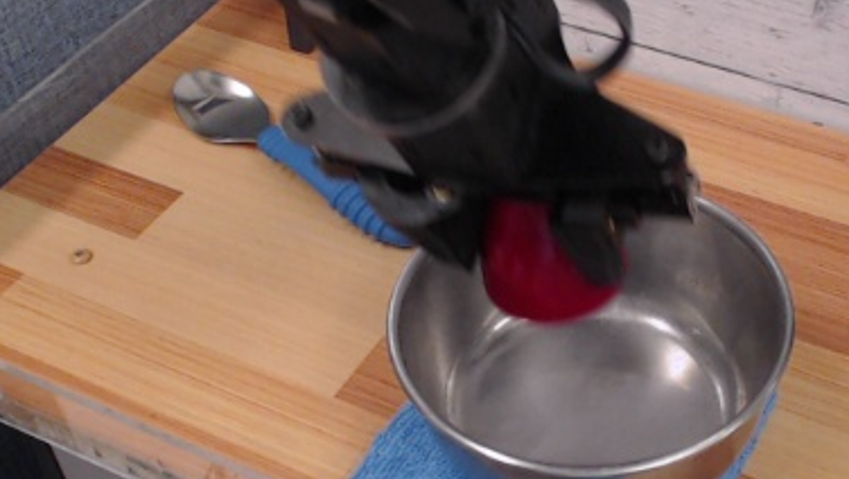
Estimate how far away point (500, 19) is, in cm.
26.8
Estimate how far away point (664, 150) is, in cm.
31.1
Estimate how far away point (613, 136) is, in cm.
31.5
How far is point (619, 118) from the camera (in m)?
0.316
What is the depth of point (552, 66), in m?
0.325
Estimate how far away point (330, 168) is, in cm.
35.5
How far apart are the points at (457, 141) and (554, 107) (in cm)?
3.2
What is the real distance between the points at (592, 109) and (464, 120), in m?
0.042
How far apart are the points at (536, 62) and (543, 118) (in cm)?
1.3
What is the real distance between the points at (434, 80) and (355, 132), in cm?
6.7
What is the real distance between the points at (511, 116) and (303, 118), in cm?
6.1
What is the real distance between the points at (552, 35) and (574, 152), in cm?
3.1
